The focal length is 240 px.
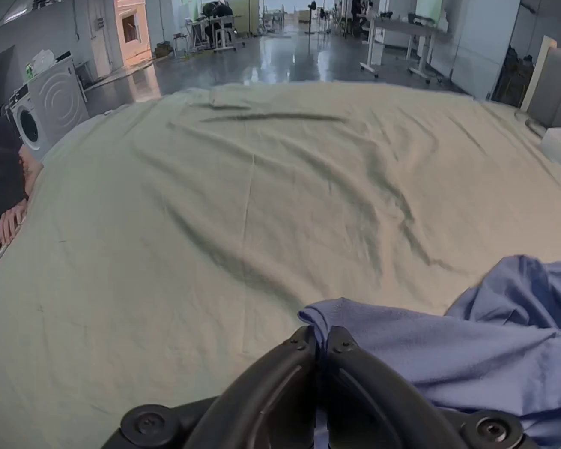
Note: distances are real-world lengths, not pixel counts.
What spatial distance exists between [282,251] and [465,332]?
19.7 cm

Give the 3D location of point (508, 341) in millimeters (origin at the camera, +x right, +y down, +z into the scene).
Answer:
(199, 111, 134)

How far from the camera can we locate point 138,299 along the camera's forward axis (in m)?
0.236

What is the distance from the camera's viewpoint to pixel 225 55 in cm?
389.1

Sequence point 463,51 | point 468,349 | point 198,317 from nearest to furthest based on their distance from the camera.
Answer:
point 468,349 < point 198,317 < point 463,51

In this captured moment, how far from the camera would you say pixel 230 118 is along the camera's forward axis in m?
0.508

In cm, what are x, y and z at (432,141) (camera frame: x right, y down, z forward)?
(29.8, -17.1, 40.3)

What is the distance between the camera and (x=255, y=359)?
7.46 inches

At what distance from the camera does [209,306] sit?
0.226 meters

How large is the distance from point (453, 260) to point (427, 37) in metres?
3.721

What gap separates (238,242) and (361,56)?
14.068ft

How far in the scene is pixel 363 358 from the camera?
0.073m

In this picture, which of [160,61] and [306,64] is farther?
[160,61]

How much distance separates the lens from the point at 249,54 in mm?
3669

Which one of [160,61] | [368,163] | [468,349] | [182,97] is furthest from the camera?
[160,61]

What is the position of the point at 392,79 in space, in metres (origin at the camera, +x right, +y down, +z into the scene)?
(1.283, -1.789, 2.394)

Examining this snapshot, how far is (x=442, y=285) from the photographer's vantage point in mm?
212

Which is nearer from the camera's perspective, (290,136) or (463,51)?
(290,136)

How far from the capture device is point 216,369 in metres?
0.186

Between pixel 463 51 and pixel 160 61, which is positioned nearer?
pixel 463 51

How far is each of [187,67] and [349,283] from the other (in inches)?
185.30

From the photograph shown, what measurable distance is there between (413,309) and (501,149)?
1.644ft

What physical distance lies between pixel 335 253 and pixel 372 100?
49.0 cm
